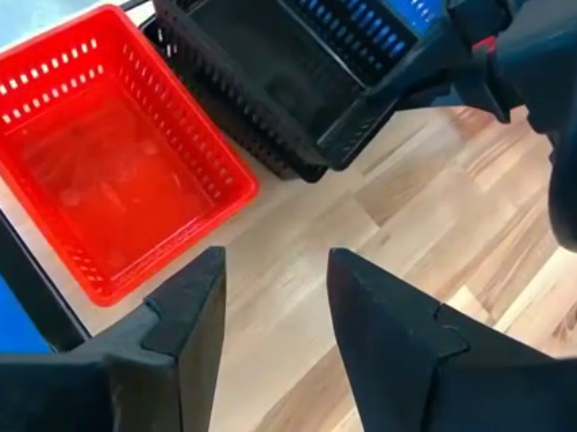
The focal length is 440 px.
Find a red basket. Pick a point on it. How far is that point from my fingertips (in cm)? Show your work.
Where the fingertips would meet: at (285, 269), depth ~ 11.0 cm
Red basket: at (100, 169), depth ~ 30.6 cm
Forward = object depth - fingertip depth = 30.6 - 11.0 = 19.6 cm
Right of the fingertips ~ -11.1 cm
Down from the fingertips ~ -3.6 cm
Total distance = sqrt(forward**2 + right**2 + down**2) = sqrt(19.6**2 + (-11.1)**2 + (-3.6)**2) = 22.8 cm
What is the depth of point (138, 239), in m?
0.298
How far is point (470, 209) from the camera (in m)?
0.431
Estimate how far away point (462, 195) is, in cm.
43.4
